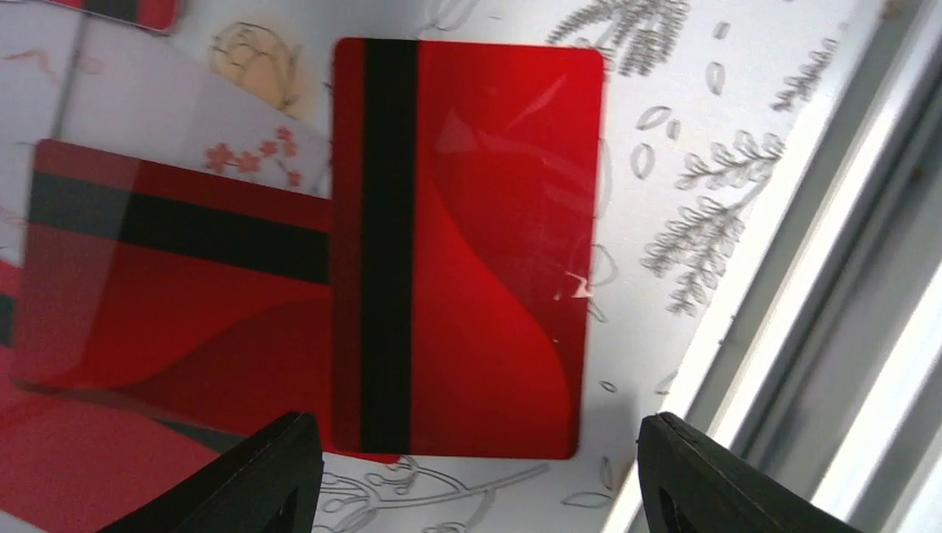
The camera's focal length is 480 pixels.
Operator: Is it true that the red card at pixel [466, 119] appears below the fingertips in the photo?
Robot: No.
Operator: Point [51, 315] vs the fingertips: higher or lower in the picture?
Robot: Higher.
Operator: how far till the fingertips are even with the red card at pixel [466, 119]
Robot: ~0.027 meters.
